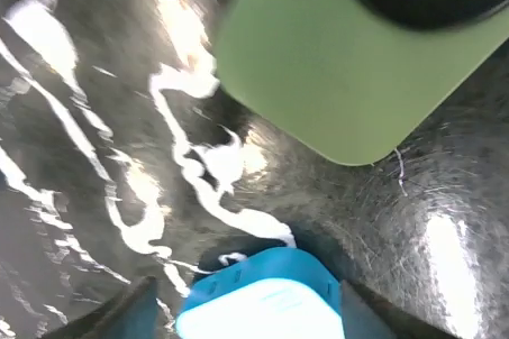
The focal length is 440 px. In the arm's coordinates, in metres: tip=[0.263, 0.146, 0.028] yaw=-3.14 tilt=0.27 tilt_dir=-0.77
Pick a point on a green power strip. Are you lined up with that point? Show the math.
Green power strip: at (346, 80)
Where the gripper would land: (253, 264)
Gap right in the image ~ 0.023 m
Gap up in the image ~ 0.076 m
Image right, in the arm's axes = (cos(yaw), sin(yaw)) = (cos(-3.14), sin(-3.14)) = (-1.000, -0.002)
Image up, in the arm's axes = (-sin(yaw), cos(yaw)) = (0.002, -1.000)
Move = gap right * image right + gap up * image up = 0.023 * (-1.000, -0.002) + 0.076 * (0.002, -1.000) = (-0.023, -0.076) m
New position = tip + move = (0.263, 0.146) + (-0.023, -0.076) = (0.240, 0.070) m
Length of the move = sqrt((-0.023)**2 + (-0.076)**2) = 0.079 m
Lined up (within 0.02 m)? 0.079 >= 0.02, so no
